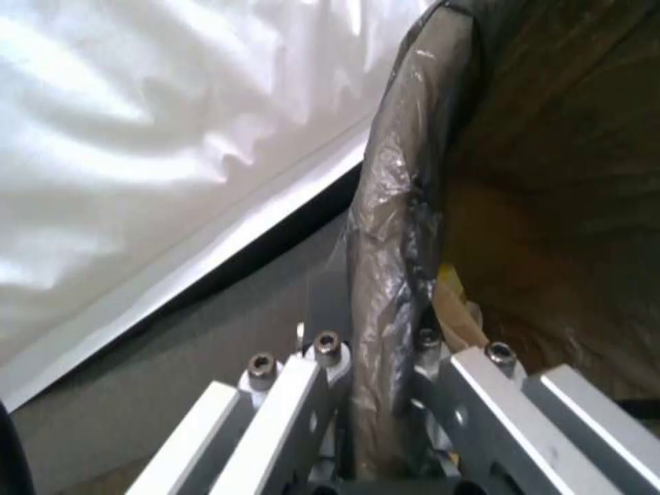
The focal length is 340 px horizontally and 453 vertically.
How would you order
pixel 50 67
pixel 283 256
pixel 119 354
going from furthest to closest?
pixel 283 256 > pixel 119 354 > pixel 50 67

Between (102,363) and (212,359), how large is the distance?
0.111m

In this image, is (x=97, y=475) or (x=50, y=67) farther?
(x=97, y=475)

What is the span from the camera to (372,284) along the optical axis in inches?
4.30

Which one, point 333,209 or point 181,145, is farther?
point 333,209

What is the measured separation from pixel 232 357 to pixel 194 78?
25.0 cm

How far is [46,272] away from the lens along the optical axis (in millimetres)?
272

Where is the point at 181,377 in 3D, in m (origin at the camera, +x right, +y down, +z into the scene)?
(-0.165, 0.108, 0.378)

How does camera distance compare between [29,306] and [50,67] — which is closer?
[50,67]

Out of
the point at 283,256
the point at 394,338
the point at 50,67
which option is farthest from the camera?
the point at 283,256

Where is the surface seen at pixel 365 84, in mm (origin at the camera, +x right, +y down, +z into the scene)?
(39, -125, 334)

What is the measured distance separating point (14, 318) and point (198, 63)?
0.217 meters

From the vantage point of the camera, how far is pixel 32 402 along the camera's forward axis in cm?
31.0

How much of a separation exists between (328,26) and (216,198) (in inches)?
6.25

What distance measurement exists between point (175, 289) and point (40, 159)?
0.129 meters

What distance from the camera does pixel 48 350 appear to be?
0.297 metres

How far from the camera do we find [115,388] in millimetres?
343

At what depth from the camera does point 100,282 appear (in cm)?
29.7

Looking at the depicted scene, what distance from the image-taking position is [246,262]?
0.374 m

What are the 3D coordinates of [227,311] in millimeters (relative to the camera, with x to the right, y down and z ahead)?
(-115, 53, 390)

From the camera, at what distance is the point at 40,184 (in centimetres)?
25.0

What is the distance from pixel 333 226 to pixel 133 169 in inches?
9.78

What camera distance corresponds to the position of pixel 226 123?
0.297 metres
